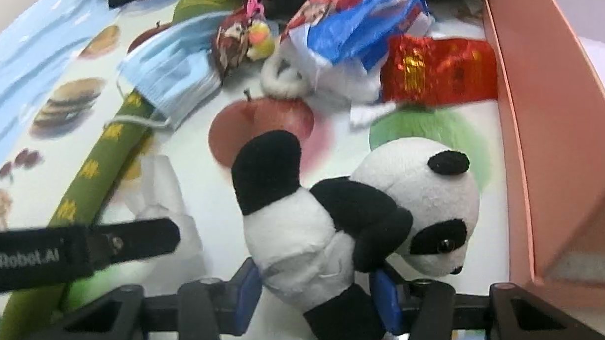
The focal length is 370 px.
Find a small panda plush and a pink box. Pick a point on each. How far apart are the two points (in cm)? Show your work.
Small panda plush: at (308, 238), depth ≈ 12.6 cm
Pink box: at (598, 41), depth ≈ 33.2 cm
Difference across the image ≈ 40.1 cm
Depth difference = 33.2 − 12.6 = 20.6 cm
Distance = √(difference across the image² + depth difference²) = √(40.1² + 20.6²) = 45.1 cm
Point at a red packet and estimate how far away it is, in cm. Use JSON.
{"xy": [432, 73], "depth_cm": 26.7}
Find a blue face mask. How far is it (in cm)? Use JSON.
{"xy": [173, 70], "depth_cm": 29.1}
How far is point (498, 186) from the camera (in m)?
0.23
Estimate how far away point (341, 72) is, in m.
0.26
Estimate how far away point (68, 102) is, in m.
0.35
